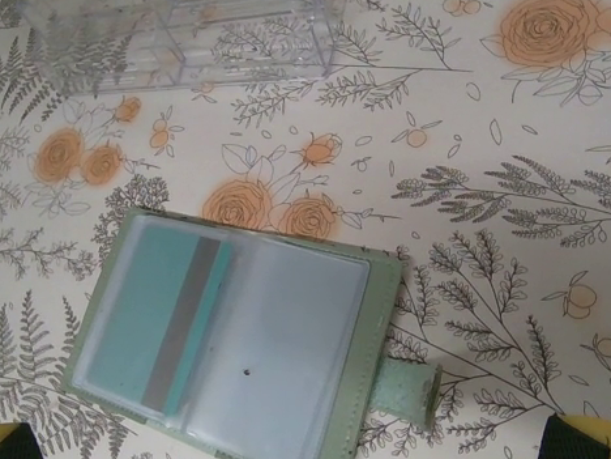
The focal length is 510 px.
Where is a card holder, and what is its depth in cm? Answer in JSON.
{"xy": [234, 340], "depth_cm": 23.4}
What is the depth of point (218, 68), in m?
0.30
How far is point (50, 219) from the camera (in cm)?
31.7
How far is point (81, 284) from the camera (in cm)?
29.0
